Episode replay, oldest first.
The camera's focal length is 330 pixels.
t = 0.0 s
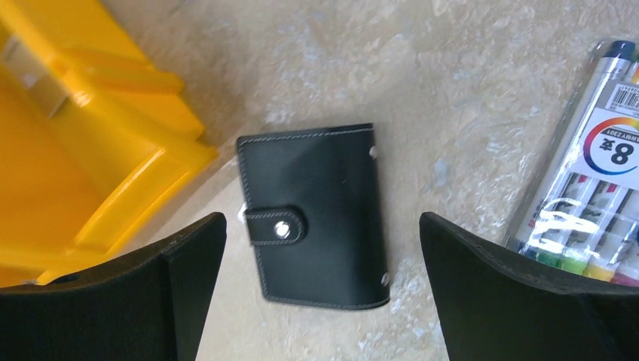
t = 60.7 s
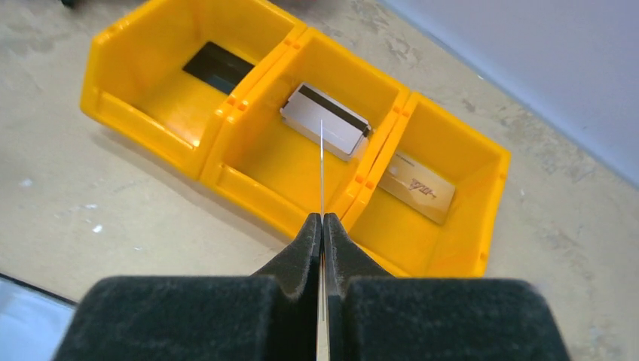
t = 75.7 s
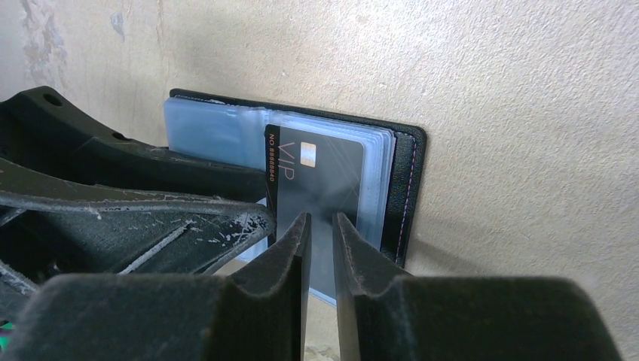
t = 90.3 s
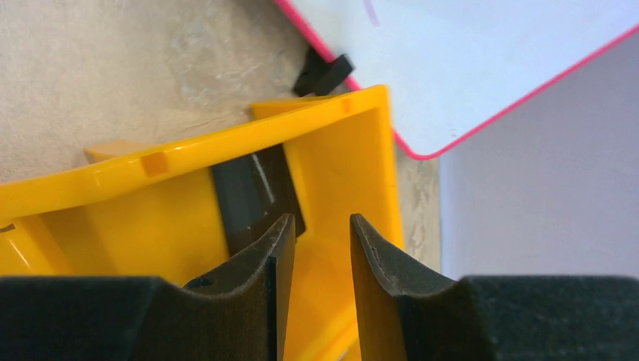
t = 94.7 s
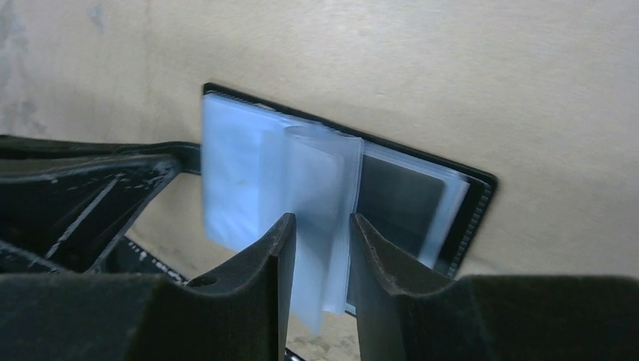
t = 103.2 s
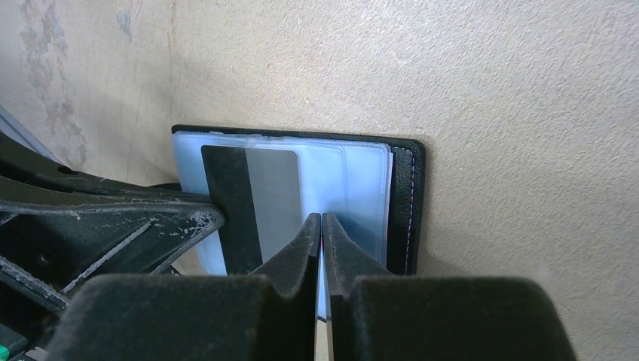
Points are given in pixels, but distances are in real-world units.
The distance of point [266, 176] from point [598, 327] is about 139 mm.
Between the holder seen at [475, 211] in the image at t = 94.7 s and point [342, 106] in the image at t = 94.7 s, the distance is 74 mm.
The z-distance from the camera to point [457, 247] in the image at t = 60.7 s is 300 mm.
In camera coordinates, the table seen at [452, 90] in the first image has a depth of 167 mm.
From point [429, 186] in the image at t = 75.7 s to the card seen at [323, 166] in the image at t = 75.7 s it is 46 mm.
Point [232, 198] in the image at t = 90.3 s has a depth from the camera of 200 mm.
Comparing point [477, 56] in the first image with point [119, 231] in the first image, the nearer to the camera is point [477, 56] in the first image.
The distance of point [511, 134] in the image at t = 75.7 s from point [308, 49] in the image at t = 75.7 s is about 89 mm.
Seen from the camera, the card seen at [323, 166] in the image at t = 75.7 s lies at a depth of 149 mm.
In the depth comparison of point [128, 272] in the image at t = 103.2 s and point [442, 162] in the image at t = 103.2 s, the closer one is point [442, 162] in the image at t = 103.2 s.
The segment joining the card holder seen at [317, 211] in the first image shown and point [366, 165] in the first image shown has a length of 37 mm.
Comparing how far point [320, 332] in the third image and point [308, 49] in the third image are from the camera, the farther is point [320, 332] in the third image.
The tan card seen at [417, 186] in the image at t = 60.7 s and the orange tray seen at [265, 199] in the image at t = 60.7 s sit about 176 mm from each other.
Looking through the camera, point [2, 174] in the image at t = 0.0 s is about 192 mm away.
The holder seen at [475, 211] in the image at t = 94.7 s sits 138 mm from the camera.
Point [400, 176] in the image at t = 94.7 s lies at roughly 143 mm from the camera.
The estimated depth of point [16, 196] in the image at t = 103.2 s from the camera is 136 mm.
